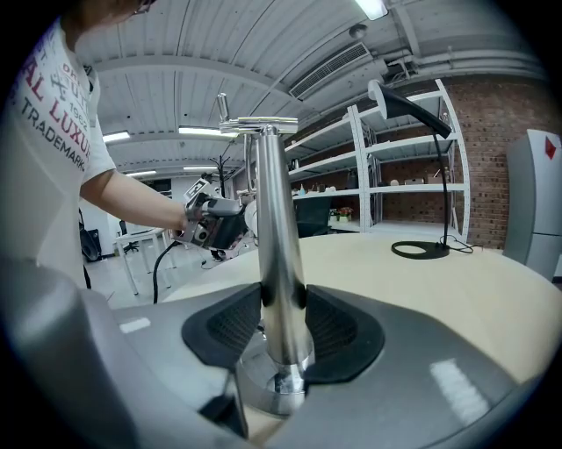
less depth (the upright post near (x=277, y=218) vs the point at (x=386, y=185)): the upright post near (x=277, y=218)
the point at (x=291, y=110) to the point at (x=312, y=130) straight line: 0.59 m
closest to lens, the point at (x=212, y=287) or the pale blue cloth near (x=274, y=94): no pale blue cloth in view
nearest to cam (the point at (x=337, y=189)|the point at (x=378, y=156)): the point at (x=378, y=156)
